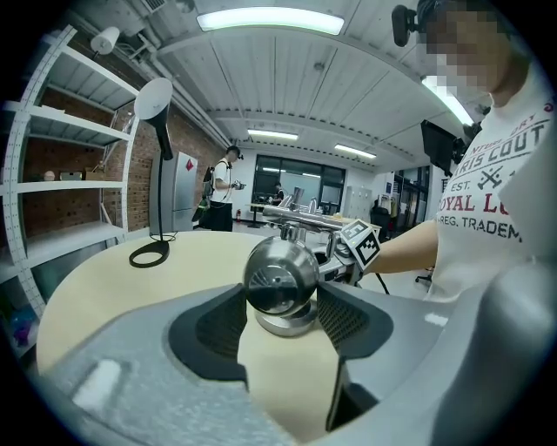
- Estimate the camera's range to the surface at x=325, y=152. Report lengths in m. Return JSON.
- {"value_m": 4.064}
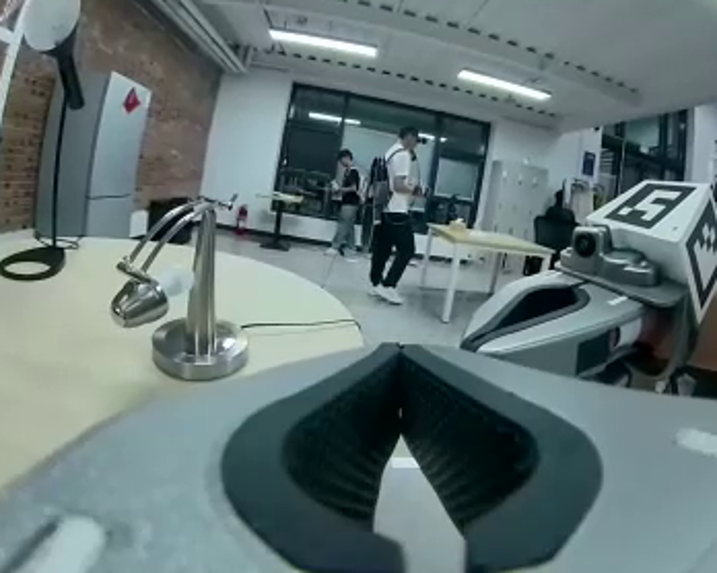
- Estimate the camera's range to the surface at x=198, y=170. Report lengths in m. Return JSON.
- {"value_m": 3.952}
